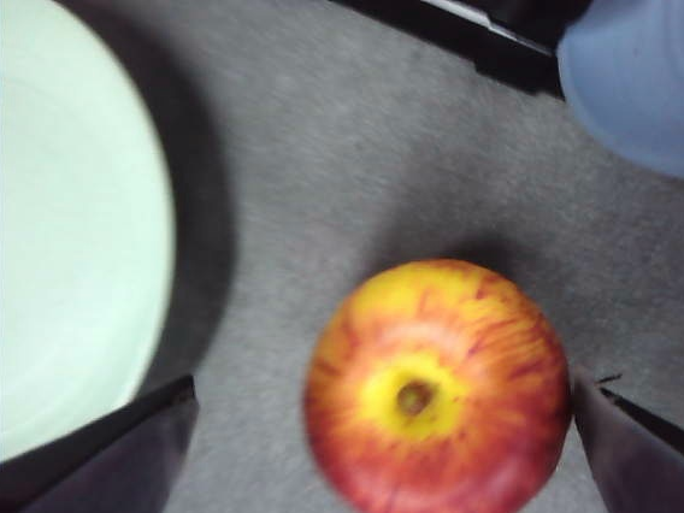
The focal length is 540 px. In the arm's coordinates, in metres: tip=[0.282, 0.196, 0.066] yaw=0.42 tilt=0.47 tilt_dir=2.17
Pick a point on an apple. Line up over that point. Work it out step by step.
Apple: at (436, 396)
Spot straight below the gripper: (390, 392)
Offset right in the image ~ 0.012 m
Offset up in the image ~ -0.001 m
Image right, in the arm's axes = (cos(yaw), sin(yaw)) = (cos(0.42), sin(0.42)) = (0.913, 0.408)
Image up, in the arm's axes = (-sin(yaw), cos(yaw)) = (-0.408, 0.913)
Move = offset right * image right + offset up * image up = 0.012 * (0.913, 0.408) + (-0.001) * (-0.408, 0.913) = (0.011, 0.004) m
Goal = tip + move = (0.282, 0.196) + (0.011, 0.004) = (0.293, 0.200) m
Length of the move = sqrt(0.011**2 + 0.004**2) = 0.012 m
Lined up already (within 0.02 m)? 0.012 < 0.02, so yes
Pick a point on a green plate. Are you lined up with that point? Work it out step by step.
Green plate: at (86, 204)
Spot straight below the gripper: (390, 392)
Offset right in the image ~ -0.113 m
Offset up in the image ~ 0.059 m
Image right, in the arm's axes = (cos(yaw), sin(yaw)) = (cos(0.42), sin(0.42)) = (0.913, 0.408)
Image up, in the arm's axes = (-sin(yaw), cos(yaw)) = (-0.408, 0.913)
Move = offset right * image right + offset up * image up = -0.113 * (0.913, 0.408) + 0.059 * (-0.408, 0.913) = (-0.127, 0.008) m
Goal = tip + move = (0.282, 0.196) + (-0.127, 0.008) = (0.155, 0.204) m
Length of the move = sqrt((-0.127)**2 + 0.008**2) = 0.127 m
Lined up (within 0.02 m)? 0.127 >= 0.02, so no
